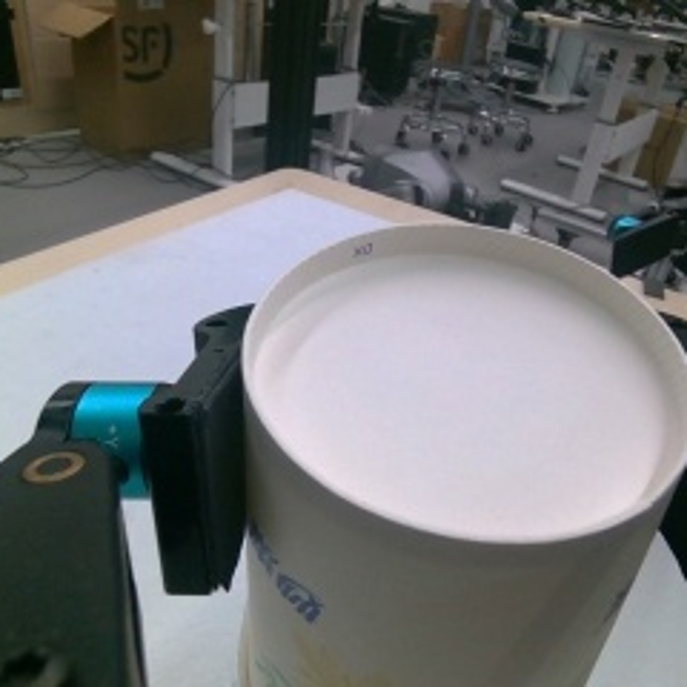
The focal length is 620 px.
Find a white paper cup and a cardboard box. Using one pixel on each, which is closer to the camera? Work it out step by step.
White paper cup: at (470, 385), depth ≈ 8.5 cm
Cardboard box: at (141, 44), depth ≈ 230.2 cm
Comparison: 8.5 < 230.2
Answer: white paper cup
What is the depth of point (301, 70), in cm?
136.2
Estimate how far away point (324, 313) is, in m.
0.093
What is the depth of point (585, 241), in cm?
238.9
